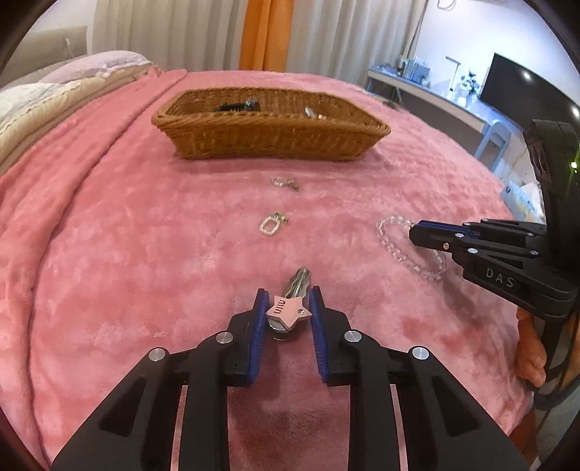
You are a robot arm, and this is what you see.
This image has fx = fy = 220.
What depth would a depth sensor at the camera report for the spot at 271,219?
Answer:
179 millimetres
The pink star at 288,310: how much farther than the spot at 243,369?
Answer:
50 millimetres
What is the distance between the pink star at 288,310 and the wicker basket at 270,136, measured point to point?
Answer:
184 millimetres
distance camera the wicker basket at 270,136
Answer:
221 millimetres
